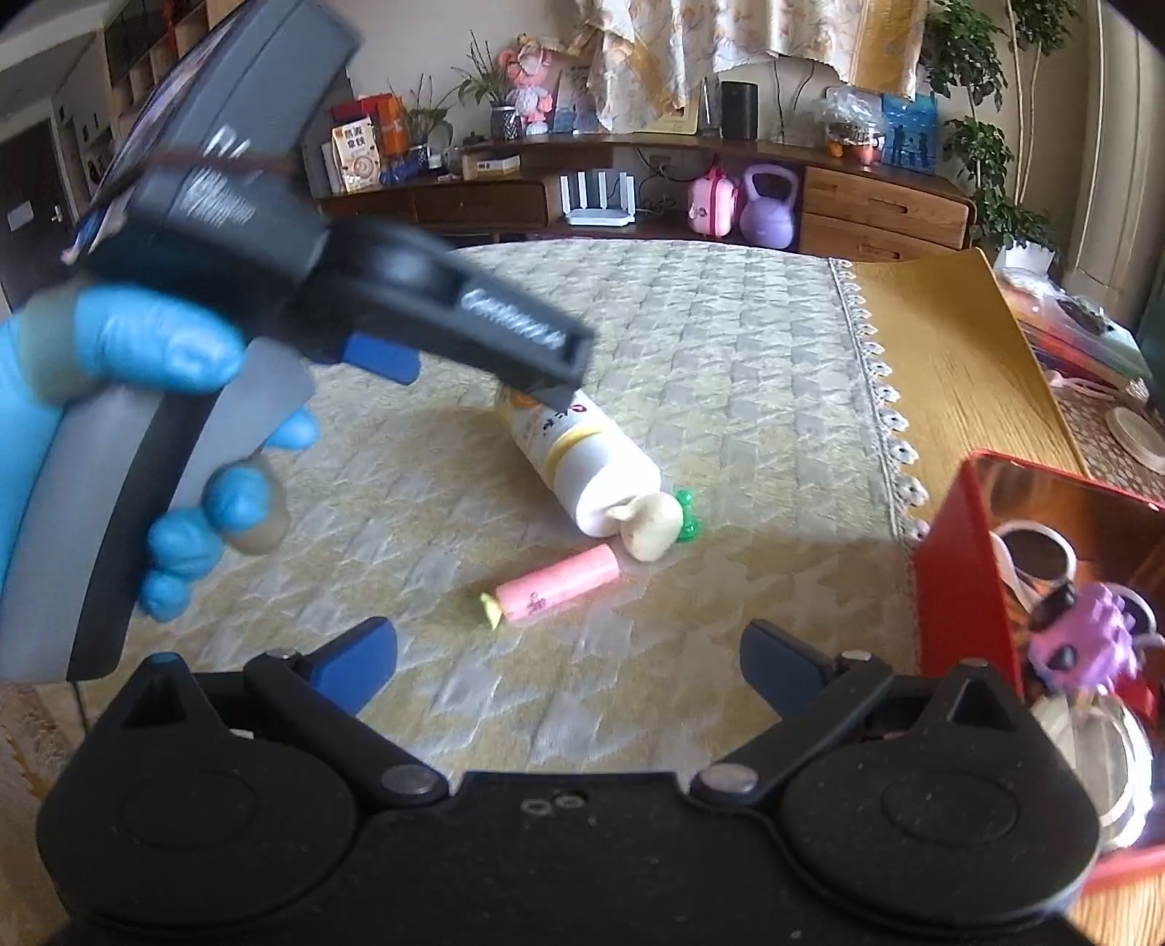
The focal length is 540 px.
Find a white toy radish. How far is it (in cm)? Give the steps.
Pixel: (656, 528)
Edge pixels: (645, 495), (667, 549)
Apparent size = sqrt((667 - 645)^2 + (549 - 495)^2) = 58 px
True size: about 2.6 cm
Depth = focal length * true size / apparent size = 540 * 2.6 / 58 = 24.2 cm
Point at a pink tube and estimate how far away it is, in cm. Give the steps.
Pixel: (561, 594)
Edge pixels: (485, 615), (618, 562)
Apparent size = sqrt((618 - 485)^2 + (615 - 562)^2) = 143 px
True size: about 6.1 cm
Depth = focal length * true size / apparent size = 540 * 6.1 / 143 = 23.0 cm
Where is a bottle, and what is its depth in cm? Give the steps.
Pixel: (583, 459)
Edge pixels: (541, 477), (606, 414)
Apparent size = sqrt((606 - 541)^2 + (477 - 414)^2) = 91 px
True size: about 4.3 cm
Depth = focal length * true size / apparent size = 540 * 4.3 / 91 = 25.5 cm
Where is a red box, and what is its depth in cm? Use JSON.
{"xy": [969, 583], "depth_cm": 16.2}
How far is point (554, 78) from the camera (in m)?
1.563
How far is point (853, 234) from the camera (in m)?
1.283
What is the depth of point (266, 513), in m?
0.136
